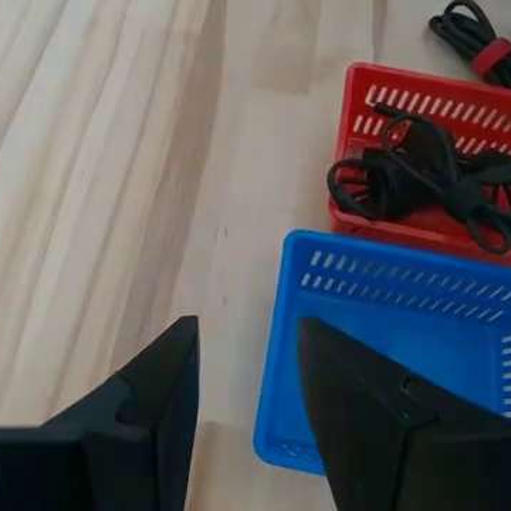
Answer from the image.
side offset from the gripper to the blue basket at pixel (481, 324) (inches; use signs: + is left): -6.0
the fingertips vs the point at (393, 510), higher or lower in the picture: higher
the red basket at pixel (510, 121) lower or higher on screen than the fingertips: higher
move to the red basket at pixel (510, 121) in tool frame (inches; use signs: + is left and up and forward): (-7.0, 1.6, 8.0)
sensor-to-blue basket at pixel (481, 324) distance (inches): 10.8
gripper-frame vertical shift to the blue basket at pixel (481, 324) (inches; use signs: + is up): -2.9
